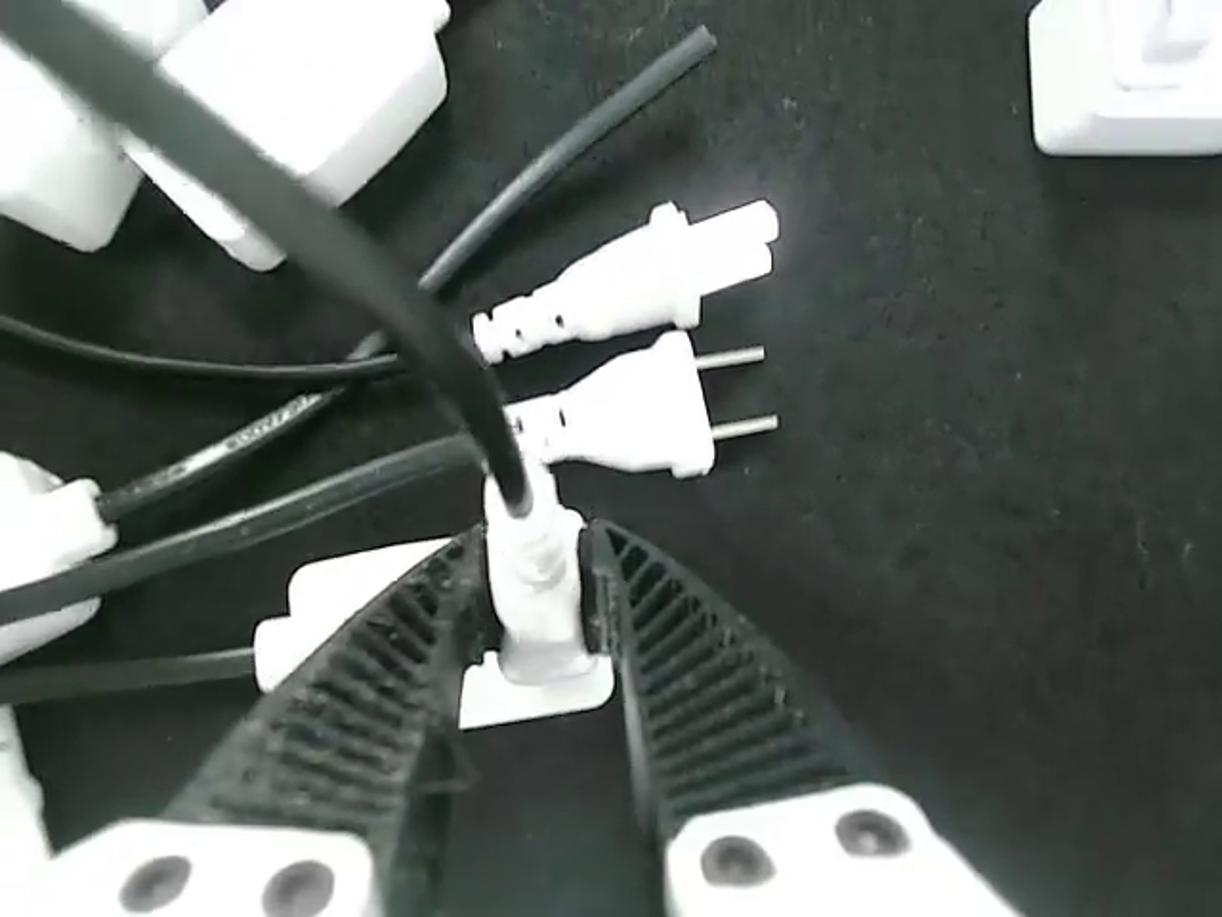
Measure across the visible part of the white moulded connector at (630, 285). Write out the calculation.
Real size ~ 1.6 cm
Edges: (606, 243), (655, 327)
Size in pixels = sqrt((655 - 606)**2 + (327 - 243)**2) = 97 px
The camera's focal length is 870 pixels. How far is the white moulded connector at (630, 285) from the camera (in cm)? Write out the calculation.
Distance from the camera = focal length * real size / size in pixels = 870 * 1.6 / 97 = 14.4 cm
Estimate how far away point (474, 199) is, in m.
0.150
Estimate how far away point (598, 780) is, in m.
0.149
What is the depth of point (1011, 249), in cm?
15.5
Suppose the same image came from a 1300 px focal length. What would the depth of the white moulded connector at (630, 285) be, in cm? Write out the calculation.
Distance from the camera = focal length * real size / size in pixels = 1300 * 1.6 / 97 = 21.4 cm
